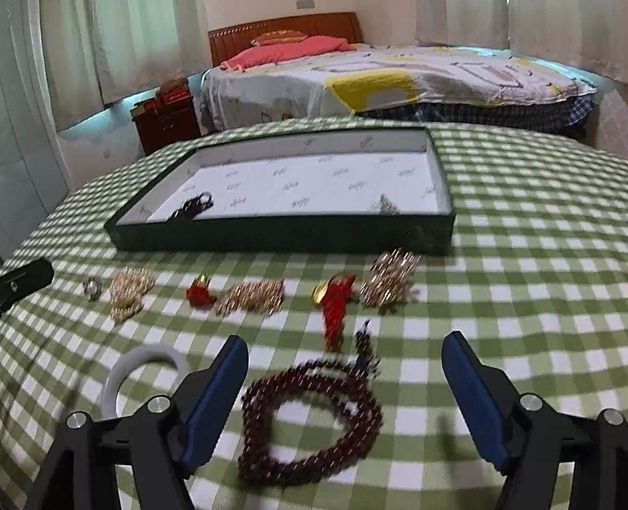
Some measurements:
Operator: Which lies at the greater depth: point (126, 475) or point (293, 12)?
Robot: Point (293, 12)
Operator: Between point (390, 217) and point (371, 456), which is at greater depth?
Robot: Point (390, 217)
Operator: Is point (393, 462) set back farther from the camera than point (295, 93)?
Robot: No
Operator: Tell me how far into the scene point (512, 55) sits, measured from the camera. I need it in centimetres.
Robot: About 126.4 cm
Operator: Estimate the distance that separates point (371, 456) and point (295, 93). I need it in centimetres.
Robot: About 76.9 cm
